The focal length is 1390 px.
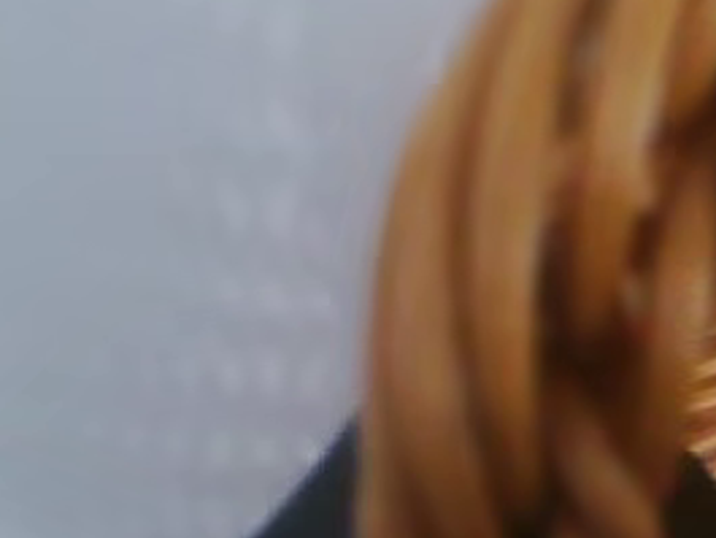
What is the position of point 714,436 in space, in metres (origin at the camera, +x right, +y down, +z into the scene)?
(0.040, 0.019, 0.155)

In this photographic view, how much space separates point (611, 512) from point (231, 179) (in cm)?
8.6

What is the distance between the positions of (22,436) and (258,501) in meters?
0.030

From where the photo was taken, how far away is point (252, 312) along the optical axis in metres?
0.173

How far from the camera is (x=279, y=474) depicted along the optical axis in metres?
0.183

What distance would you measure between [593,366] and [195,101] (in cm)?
8.5

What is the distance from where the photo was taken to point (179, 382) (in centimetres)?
17.6

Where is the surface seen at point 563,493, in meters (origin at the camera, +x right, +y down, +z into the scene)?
(0.013, 0.014, 0.087)

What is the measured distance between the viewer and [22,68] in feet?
0.518

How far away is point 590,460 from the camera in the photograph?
0.285ft

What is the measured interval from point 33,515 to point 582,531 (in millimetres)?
109

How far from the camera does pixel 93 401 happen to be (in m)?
0.175

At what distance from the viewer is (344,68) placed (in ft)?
0.530

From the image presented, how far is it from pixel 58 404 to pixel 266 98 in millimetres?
46

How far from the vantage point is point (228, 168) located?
6.50 inches

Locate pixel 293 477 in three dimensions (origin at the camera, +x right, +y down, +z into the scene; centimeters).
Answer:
(-0.8, 2.6, 18.3)

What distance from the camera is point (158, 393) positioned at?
17.6cm
